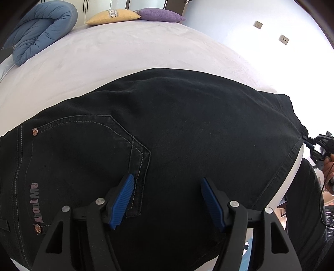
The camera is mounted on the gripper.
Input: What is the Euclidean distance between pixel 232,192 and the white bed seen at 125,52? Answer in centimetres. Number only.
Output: 38.3
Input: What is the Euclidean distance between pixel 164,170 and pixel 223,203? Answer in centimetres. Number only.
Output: 6.6
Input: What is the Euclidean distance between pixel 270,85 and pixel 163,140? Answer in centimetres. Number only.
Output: 60.3
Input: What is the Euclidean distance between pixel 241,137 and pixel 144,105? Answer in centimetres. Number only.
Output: 13.8
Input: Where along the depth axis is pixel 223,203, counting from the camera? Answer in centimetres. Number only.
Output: 7.2
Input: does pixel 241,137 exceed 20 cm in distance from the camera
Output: no
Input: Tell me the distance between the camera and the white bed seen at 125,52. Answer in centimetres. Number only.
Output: 27.3
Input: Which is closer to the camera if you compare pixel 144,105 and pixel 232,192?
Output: pixel 232,192
